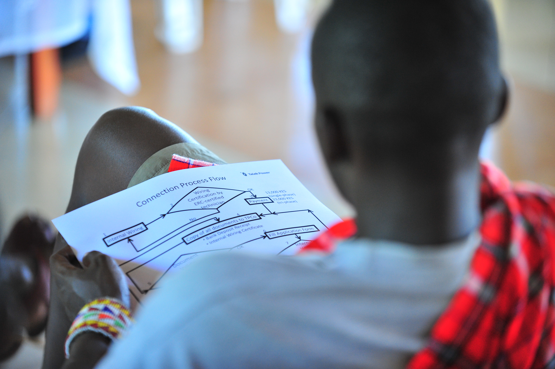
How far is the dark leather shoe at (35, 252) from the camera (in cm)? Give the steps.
Opposite edges: (41, 217), (29, 335)
True size across the view ≈ 14.7 cm
Apparent size = sqrt((41 - 29)^2 + (335 - 217)^2) = 119 px
Focal length ≈ 1830 px
Depth = focal length * true size / apparent size = 1830 * 14.7 / 119 = 226.1 cm
